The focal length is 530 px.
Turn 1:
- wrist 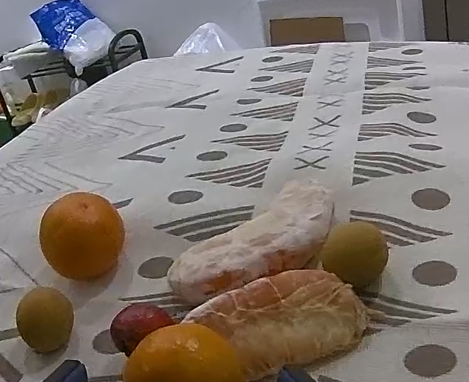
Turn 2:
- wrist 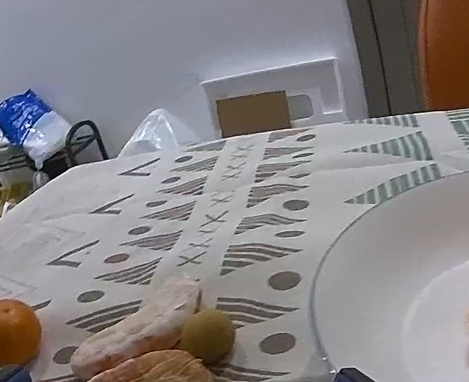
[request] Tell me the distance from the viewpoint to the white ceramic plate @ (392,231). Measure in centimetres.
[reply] Approx. 26.9 centimetres.
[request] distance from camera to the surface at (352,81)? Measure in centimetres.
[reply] Approx. 167.2 centimetres.
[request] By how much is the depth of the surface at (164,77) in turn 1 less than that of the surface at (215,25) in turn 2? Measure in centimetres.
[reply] 122.3 centimetres.
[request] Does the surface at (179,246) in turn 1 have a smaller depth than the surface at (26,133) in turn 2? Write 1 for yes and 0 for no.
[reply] 1
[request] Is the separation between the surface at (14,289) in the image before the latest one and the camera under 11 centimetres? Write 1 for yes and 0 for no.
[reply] 0
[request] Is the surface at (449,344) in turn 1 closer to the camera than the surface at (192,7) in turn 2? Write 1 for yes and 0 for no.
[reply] 1
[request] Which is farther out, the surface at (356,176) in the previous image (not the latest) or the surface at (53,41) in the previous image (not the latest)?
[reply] The surface at (53,41) in the previous image (not the latest).
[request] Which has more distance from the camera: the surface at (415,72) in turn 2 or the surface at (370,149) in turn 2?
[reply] The surface at (415,72) in turn 2.
